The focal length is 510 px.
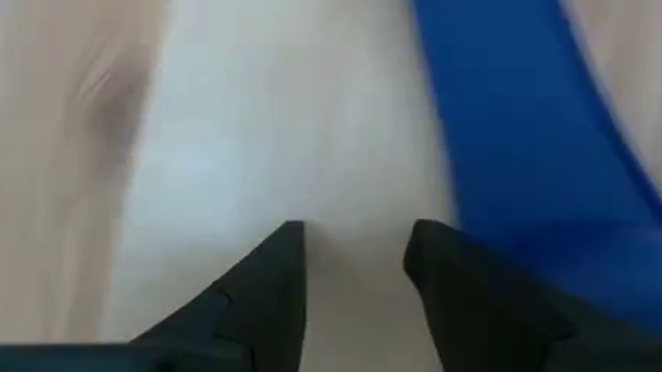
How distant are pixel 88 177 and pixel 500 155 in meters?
0.083

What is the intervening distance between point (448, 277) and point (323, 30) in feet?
0.173

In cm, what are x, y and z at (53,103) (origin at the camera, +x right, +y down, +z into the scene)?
(-5.7, -1.7, 10.1)

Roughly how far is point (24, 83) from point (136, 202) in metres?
0.035

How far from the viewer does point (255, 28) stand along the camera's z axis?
0.329 feet

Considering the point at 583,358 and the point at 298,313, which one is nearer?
the point at 583,358

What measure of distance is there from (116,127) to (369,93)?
51 millimetres

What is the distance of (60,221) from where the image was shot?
0.101 meters

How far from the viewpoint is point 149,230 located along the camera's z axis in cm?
10.0

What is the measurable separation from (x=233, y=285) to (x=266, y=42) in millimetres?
50

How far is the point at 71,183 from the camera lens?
10.1 centimetres

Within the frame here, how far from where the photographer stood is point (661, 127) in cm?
9.7

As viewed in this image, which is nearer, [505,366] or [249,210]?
[505,366]

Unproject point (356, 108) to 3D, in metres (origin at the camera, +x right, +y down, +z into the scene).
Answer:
(0.005, -0.015, 0.100)

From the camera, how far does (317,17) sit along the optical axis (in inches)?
3.94

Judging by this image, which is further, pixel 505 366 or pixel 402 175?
pixel 402 175

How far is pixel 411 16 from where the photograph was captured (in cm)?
10.1

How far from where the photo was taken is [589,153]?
0.325 ft

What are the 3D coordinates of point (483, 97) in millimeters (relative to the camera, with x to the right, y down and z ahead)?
(30, -18, 100)

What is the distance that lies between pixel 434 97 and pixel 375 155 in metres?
0.017

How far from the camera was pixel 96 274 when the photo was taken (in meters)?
0.100
